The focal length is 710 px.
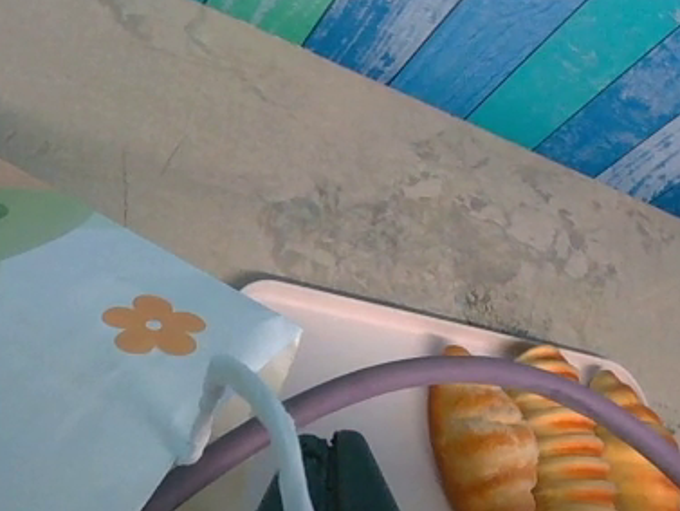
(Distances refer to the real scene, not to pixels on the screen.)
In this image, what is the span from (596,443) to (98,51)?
440 millimetres

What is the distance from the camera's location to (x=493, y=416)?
456 millimetres

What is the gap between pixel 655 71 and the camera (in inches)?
26.52

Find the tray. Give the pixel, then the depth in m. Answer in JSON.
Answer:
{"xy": [356, 334], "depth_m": 0.481}

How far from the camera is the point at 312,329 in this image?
46.4 cm

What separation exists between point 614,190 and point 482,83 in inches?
8.42

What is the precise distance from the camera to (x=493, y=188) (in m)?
0.66

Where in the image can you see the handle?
(284,470)

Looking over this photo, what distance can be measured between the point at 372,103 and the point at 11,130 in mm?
310

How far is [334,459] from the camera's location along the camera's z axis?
8.4cm

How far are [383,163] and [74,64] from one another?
253mm

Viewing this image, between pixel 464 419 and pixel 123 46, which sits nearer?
pixel 464 419

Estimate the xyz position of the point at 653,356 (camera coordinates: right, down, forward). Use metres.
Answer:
(0.291, 0.093, 0.663)

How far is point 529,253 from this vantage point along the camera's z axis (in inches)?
25.04

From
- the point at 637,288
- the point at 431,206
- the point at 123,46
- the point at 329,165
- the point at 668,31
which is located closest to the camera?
the point at 123,46

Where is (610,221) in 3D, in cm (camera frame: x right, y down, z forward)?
(28.2, -3.6, 73.9)

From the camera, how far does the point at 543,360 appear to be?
521mm

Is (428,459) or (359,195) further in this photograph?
(359,195)

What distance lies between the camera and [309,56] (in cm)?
60.1
